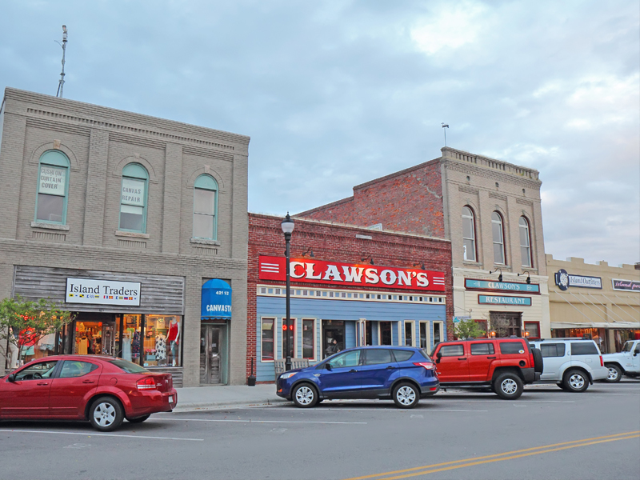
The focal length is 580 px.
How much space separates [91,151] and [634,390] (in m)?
20.1

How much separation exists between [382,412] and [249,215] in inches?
422

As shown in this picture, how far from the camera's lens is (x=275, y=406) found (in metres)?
15.8

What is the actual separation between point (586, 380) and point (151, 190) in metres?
16.4

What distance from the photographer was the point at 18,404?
11.0 meters

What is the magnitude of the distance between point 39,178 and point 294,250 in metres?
9.66

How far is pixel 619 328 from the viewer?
33.6 metres

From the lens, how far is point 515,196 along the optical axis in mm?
32469

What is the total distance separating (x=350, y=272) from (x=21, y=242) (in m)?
12.7

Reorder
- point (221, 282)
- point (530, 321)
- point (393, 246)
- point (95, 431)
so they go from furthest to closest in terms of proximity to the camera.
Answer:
point (530, 321), point (393, 246), point (221, 282), point (95, 431)

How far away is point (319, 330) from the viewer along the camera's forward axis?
77.5ft

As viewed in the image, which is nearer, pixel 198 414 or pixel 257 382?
pixel 198 414

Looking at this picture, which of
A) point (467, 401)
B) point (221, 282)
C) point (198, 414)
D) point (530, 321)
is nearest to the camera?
point (198, 414)

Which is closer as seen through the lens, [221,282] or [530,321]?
[221,282]

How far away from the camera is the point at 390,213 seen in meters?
32.4

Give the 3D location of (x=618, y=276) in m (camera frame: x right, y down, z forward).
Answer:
(19.04, 2.33, 36.91)

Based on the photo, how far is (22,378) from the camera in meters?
11.3

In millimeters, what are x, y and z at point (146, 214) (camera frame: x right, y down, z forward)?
(-6132, -892, 20453)

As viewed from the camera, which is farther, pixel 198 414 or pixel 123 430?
pixel 198 414

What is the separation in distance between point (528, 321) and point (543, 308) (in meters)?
1.46

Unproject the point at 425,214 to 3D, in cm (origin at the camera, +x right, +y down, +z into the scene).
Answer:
(554, -137, 3041)

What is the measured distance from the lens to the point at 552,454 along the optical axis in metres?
8.63

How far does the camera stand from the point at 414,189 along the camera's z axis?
1225 inches
